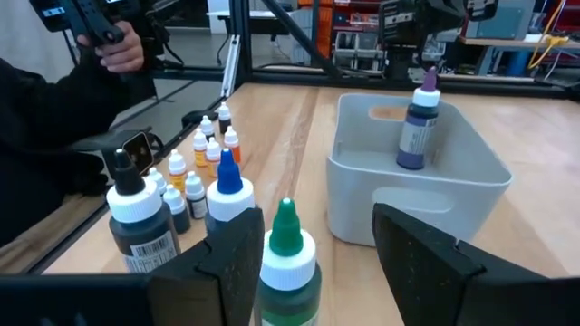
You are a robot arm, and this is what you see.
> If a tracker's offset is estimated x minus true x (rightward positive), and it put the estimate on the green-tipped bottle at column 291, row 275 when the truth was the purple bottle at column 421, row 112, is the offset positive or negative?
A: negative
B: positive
A
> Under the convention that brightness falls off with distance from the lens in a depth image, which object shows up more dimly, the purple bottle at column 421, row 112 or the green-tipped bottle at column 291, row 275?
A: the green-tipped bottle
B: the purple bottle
B
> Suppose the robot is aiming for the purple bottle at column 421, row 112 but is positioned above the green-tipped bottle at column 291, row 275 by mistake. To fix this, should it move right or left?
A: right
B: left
A
